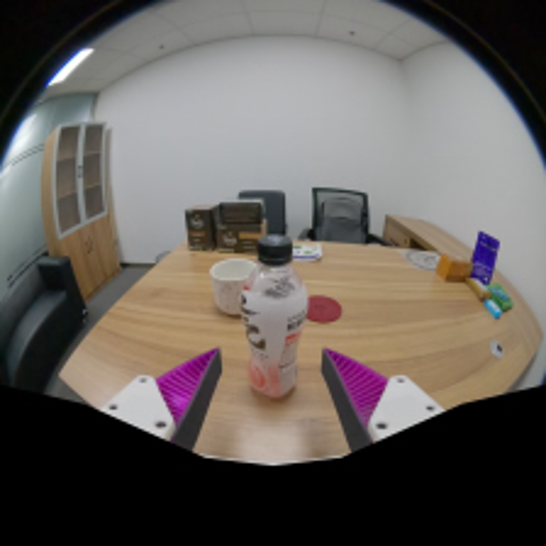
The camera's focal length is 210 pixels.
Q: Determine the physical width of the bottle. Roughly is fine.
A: Maybe 58 millimeters.
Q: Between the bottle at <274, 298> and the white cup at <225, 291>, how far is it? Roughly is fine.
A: That's roughly 212 millimeters.
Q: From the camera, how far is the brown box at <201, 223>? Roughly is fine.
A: Depth: 655 millimeters.
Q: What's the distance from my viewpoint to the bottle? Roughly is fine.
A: Roughly 178 millimeters.
